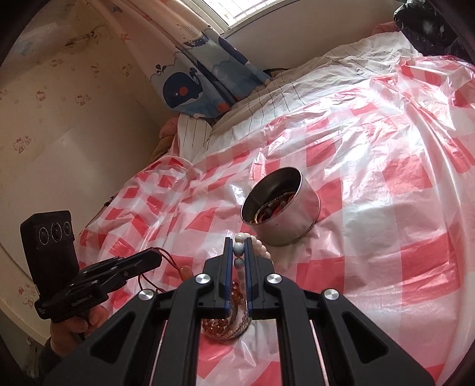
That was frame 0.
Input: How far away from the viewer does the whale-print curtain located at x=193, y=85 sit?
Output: 85.2 cm
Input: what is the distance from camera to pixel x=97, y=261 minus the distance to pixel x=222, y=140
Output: -39.0 cm
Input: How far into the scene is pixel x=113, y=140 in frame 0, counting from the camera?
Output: 92.4 cm
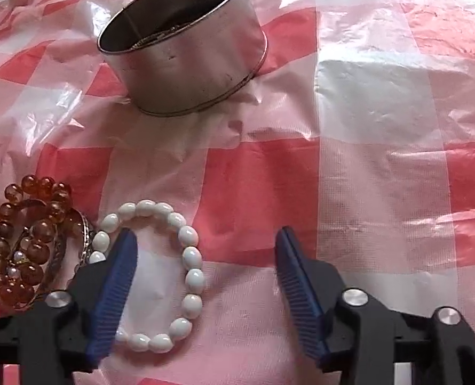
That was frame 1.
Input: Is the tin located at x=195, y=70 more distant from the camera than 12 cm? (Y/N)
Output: Y
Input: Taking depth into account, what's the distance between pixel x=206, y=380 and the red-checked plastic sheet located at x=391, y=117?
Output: 13.2 cm
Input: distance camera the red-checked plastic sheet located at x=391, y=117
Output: 13.5 cm
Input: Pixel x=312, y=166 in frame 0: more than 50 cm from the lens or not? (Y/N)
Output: N
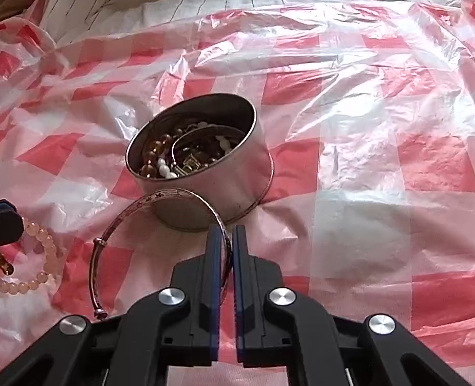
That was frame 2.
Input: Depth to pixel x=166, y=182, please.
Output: 18.3 cm
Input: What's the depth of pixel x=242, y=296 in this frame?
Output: 8.6 cm
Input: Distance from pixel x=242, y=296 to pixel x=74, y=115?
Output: 31.0 cm
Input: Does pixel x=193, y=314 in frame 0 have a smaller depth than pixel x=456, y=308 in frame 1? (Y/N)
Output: Y
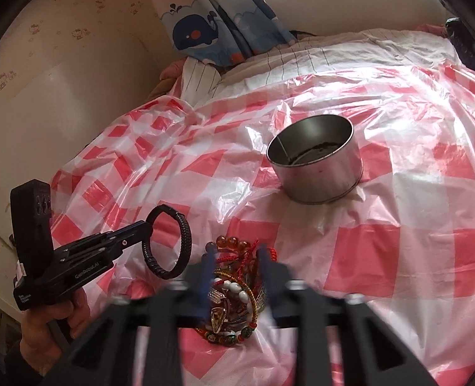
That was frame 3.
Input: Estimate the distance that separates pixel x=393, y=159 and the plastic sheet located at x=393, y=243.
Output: 9.3 cm
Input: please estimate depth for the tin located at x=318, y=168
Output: 15.2 cm
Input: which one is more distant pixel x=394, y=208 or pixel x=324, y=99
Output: pixel x=324, y=99
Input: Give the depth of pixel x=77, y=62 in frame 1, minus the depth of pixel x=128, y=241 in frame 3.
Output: 5.3 cm
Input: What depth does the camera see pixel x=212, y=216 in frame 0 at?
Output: 32.8 cm
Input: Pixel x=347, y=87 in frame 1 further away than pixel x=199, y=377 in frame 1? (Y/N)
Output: Y
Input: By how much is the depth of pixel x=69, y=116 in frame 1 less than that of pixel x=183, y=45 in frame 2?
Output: 21.6 cm
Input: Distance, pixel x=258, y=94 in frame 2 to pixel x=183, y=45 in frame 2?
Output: 19.5 cm
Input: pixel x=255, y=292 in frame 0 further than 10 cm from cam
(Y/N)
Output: N
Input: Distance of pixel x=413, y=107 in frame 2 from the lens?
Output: 22.6 cm
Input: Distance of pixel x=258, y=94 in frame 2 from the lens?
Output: 29.4 cm
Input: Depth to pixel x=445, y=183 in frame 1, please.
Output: 11.6 cm
